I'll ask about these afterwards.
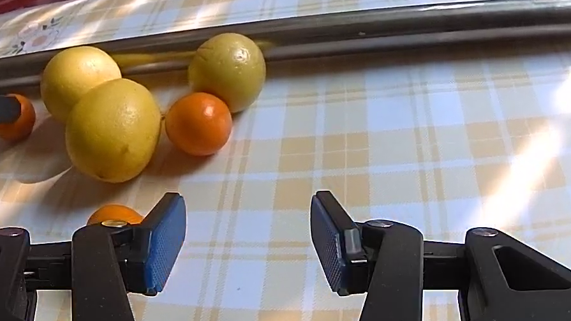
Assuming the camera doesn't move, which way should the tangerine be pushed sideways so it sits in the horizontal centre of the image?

right

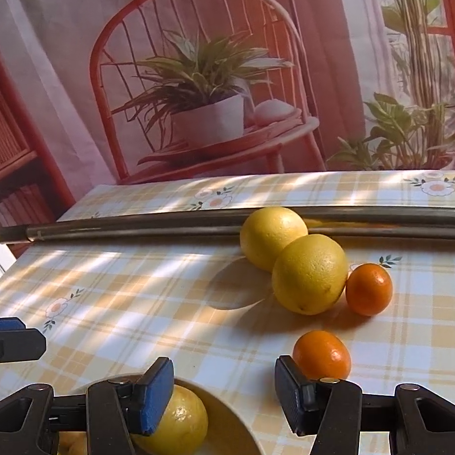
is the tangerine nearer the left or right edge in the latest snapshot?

right

